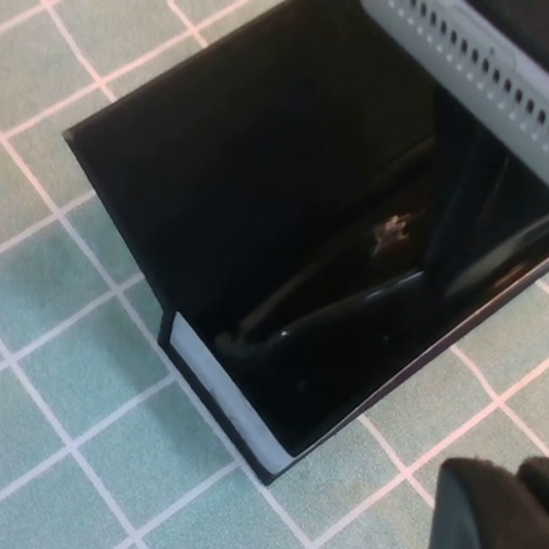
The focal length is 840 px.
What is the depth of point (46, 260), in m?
0.33
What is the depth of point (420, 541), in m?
0.29
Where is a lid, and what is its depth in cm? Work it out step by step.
Position in the image: (220, 167)
Opposite edges: (210, 48), (322, 237)
Size in the image = √((322 − 210)² + (237 − 48)²) = 220 px
Actual size ≈ 7.2 cm
Distance from the camera = focal length × actual size / size in the image = 840 × 7.2 / 220 = 27.5 cm
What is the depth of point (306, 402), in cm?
26.6
